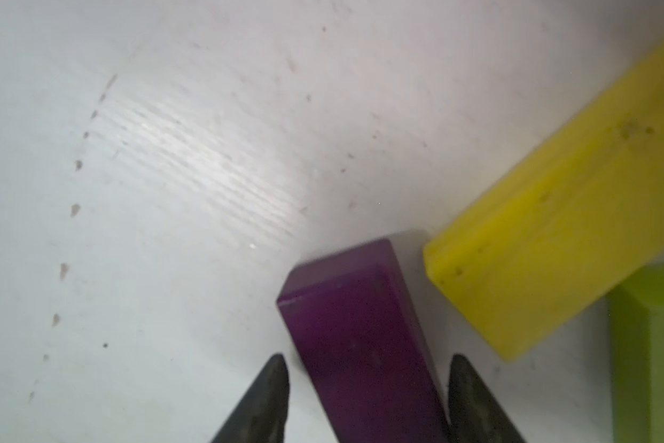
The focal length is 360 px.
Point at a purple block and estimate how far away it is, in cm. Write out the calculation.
Location: (361, 363)
Opposite edges: (316, 390), (429, 351)
Apparent size = sqrt((429 - 316)^2 + (390 - 351)^2) = 120 px
Real size: about 2.8 cm
Distance = focal length * real size / apparent size = 360 * 2.8 / 120 = 8.4 cm
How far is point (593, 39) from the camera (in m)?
0.079
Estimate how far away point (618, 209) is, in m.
0.076
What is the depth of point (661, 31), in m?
0.078
